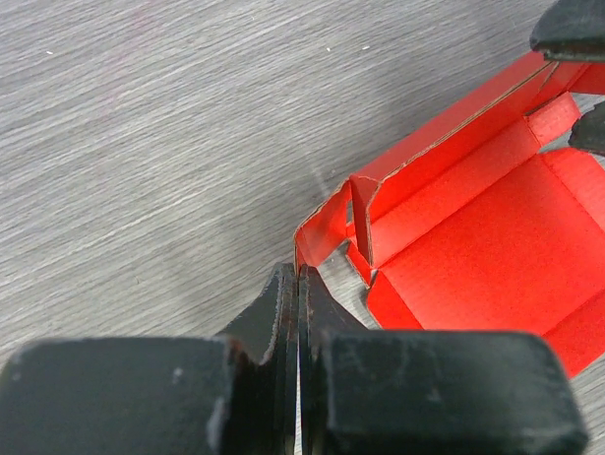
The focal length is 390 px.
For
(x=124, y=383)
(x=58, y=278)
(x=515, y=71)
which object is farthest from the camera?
(x=58, y=278)

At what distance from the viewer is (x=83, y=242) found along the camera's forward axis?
204 mm

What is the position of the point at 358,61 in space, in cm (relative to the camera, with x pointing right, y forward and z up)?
(3.2, 21.9, 9.4)

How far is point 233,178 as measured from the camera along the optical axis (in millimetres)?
211

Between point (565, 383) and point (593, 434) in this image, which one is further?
point (593, 434)

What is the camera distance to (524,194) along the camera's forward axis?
0.707 ft

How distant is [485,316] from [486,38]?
6.32 inches

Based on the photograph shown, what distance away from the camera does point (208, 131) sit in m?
0.211

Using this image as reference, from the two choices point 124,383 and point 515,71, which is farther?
point 515,71

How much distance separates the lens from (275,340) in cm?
7.8

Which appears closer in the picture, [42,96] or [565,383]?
[565,383]

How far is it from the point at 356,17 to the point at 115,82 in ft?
0.459

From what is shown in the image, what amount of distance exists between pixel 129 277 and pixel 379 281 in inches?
5.24

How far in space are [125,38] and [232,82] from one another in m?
0.064

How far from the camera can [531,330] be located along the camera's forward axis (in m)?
0.208

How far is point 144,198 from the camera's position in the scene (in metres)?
0.207

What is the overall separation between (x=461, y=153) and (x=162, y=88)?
0.546 ft

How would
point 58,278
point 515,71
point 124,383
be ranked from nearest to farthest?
point 124,383, point 515,71, point 58,278

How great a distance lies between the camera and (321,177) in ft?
0.700

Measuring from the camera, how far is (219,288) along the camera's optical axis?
20.6cm

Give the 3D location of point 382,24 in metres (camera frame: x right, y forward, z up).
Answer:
(0.046, 0.221, 0.117)

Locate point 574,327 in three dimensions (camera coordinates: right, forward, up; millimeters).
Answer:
(151, 209, -55)

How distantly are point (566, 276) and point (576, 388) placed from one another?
0.064 metres
